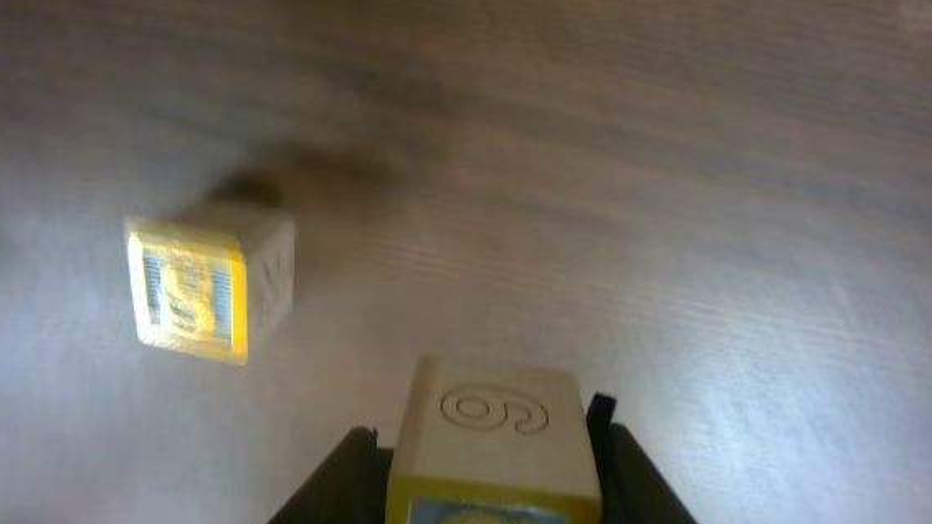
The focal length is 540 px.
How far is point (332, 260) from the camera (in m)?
0.157
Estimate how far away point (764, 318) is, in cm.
14.8
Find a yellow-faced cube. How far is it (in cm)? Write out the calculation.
Location: (494, 480)
Edges: (394, 460), (595, 474)
Size in the image = sqrt((595 - 394)^2 + (474 - 460)^2) = 201 px
True size: about 2.8 cm
Distance from the camera = focal length * true size / size in the image = 540 * 2.8 / 201 = 7.5 cm
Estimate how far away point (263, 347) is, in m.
0.173
